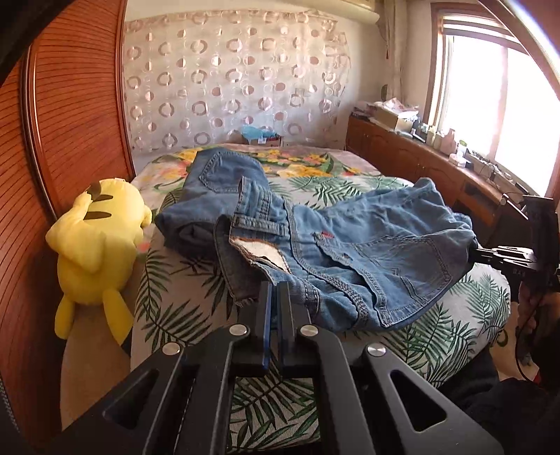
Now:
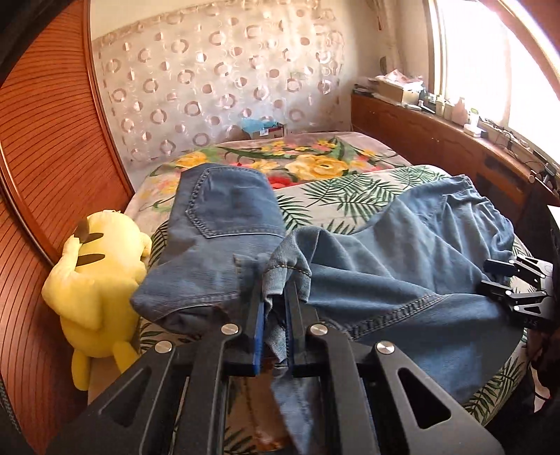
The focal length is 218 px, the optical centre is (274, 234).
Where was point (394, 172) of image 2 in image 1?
[366, 179]
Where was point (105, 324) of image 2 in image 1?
[103, 270]
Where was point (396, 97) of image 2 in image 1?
[391, 123]
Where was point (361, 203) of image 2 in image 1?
[332, 194]
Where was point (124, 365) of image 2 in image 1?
[112, 310]
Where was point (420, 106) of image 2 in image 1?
[412, 134]
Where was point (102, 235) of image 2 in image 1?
[111, 197]
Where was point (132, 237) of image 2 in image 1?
[136, 205]
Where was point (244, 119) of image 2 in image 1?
[245, 126]
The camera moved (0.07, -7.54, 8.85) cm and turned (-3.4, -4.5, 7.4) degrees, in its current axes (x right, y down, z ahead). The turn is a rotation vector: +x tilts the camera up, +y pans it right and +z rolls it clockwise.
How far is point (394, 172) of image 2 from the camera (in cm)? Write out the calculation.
Match in image 1: (366, 179)
Lens distortion: too large to triangulate
Depth by eye ≈ 40.9 cm
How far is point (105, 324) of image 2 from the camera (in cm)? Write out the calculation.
Match in image 1: (103, 270)
Lens distortion: too large to triangulate
Depth by eye ≈ 30.0 cm
